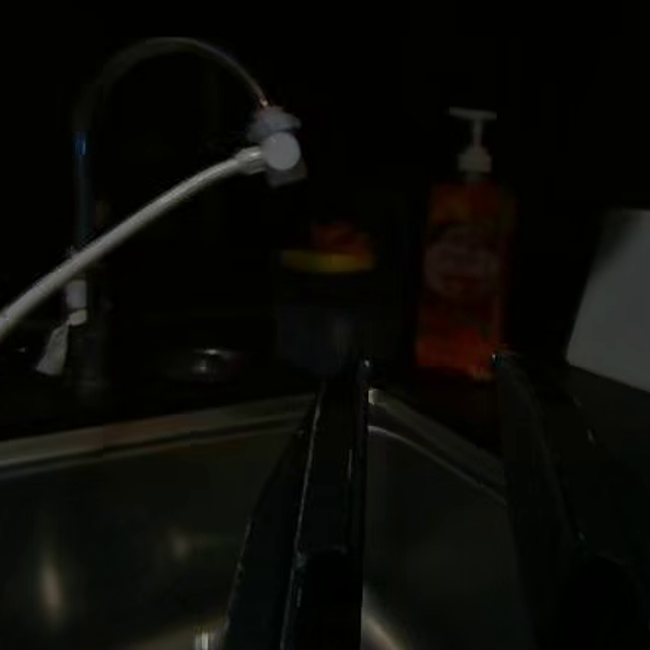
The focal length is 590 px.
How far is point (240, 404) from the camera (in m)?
0.56
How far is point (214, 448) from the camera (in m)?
0.53
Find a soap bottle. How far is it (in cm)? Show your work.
Location: (469, 229)
Endpoints: (455, 372), (480, 111)
Apparent size = √((480 - 455)² + (372 - 111)²) = 262 px
Real size ≈ 27.5 cm
Depth = focal length × real size / apparent size = 590 × 27.5 / 262 = 61.9 cm
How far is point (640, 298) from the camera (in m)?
0.66
